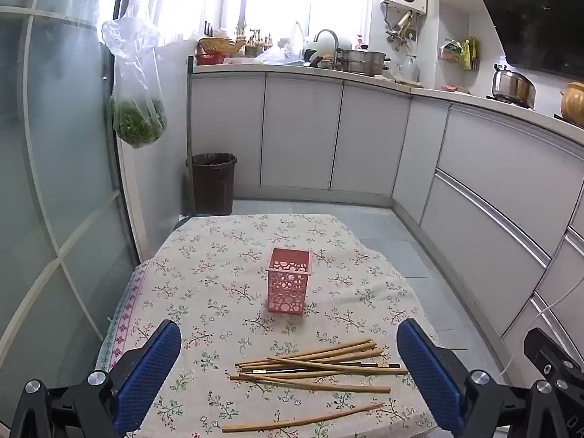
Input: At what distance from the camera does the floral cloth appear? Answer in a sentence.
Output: The camera is separated from the floral cloth by 0.58 metres.
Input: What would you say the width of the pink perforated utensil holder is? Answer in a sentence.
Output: For the pink perforated utensil holder, the width is 0.07 metres.
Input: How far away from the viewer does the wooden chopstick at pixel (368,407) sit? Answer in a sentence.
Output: From where the picture was taken, the wooden chopstick at pixel (368,407) is about 0.35 metres away.
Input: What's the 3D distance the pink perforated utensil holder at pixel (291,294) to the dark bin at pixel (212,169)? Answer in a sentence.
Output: The segment joining the pink perforated utensil holder at pixel (291,294) and the dark bin at pixel (212,169) has a length of 0.92 metres.
